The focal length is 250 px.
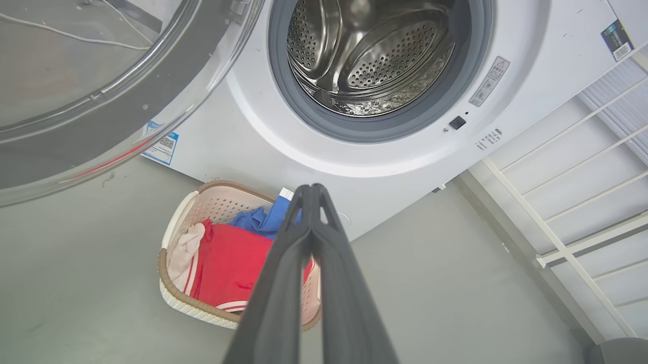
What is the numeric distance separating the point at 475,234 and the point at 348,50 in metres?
1.237

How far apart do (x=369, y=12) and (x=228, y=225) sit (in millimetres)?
667

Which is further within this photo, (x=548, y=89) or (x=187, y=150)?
(x=187, y=150)

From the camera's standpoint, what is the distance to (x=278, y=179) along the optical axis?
0.578 m

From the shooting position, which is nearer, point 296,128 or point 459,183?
point 296,128

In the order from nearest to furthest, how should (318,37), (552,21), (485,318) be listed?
(552,21) → (318,37) → (485,318)

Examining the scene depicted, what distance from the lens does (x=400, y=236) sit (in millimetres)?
987

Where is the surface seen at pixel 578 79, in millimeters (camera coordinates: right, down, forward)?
(414, -153, 372)

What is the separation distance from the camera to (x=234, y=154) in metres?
0.537

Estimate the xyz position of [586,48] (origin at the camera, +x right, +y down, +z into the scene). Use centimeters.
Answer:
(39.7, -19.0, 34.1)

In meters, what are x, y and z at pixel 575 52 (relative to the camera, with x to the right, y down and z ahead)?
(0.383, -0.184, 0.347)

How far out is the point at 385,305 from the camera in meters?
0.739

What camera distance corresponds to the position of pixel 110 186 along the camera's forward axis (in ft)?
1.684

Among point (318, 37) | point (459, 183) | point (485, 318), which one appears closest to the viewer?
point (318, 37)

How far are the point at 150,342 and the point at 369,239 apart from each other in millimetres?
665

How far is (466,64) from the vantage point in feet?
1.282

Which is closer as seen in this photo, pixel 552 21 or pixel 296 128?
pixel 552 21

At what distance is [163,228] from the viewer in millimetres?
521

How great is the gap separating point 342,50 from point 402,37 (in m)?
0.175

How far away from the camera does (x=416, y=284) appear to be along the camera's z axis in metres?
0.870

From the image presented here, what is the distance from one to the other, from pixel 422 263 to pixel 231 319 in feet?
2.645

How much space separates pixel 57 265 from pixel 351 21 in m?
0.840

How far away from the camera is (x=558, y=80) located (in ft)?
1.235
